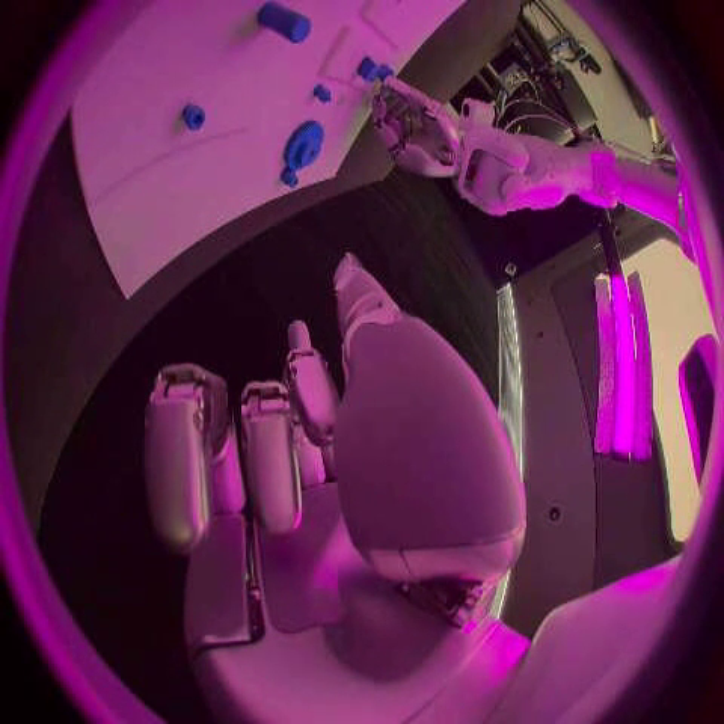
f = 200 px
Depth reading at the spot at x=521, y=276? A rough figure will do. Somewhere near 6 feet.
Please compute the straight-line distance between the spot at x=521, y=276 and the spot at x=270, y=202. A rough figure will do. I get 9 feet.
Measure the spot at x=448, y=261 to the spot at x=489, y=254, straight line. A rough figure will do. Straight line: 4 feet.
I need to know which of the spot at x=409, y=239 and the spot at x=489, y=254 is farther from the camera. That would be the spot at x=489, y=254.
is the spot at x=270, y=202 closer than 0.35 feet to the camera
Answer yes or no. no
